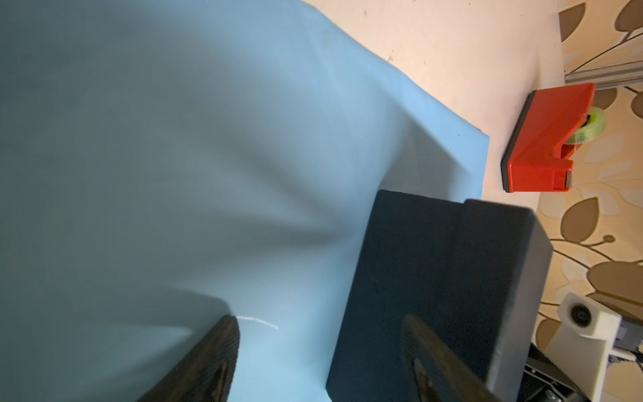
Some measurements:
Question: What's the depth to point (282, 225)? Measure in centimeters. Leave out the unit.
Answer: 10.6

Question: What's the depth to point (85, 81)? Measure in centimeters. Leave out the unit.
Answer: 6.1

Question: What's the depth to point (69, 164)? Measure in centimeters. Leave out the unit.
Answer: 6.1

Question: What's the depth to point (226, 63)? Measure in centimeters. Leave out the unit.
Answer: 8.1

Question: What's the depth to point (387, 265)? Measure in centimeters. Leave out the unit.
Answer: 13.2

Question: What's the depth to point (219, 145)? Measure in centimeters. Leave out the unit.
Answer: 8.4

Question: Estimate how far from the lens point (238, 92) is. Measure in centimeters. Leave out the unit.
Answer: 8.5

